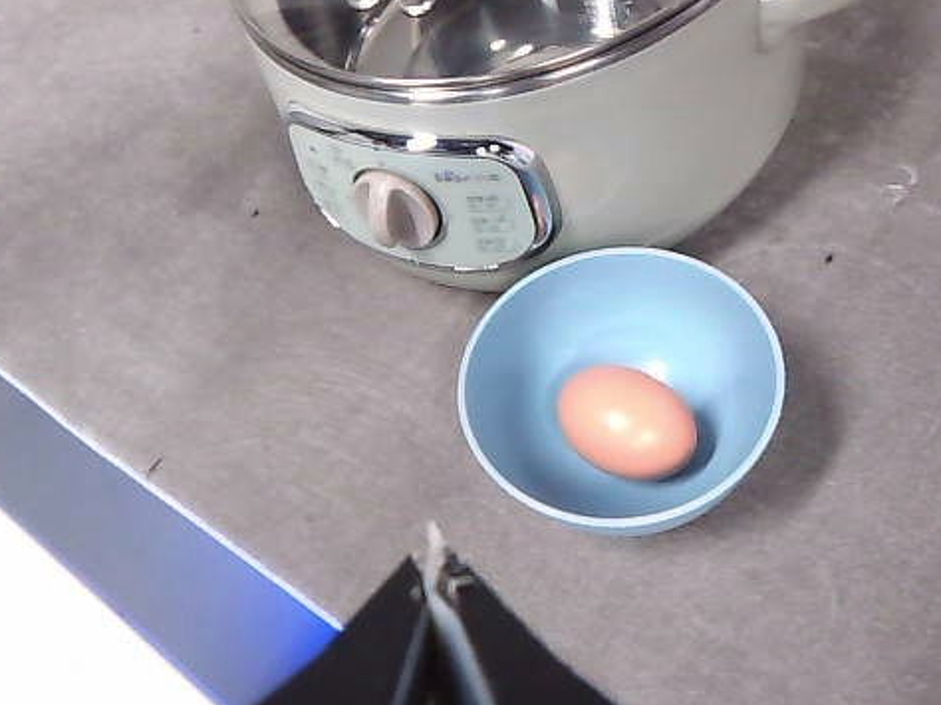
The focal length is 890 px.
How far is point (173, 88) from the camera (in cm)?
57.3
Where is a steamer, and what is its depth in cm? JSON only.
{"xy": [578, 118], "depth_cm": 31.9}
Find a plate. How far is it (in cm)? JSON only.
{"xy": [509, 396], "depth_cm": 37.5}
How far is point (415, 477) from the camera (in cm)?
39.9
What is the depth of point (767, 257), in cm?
40.8
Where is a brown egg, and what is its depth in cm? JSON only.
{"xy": [628, 423], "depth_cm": 34.6}
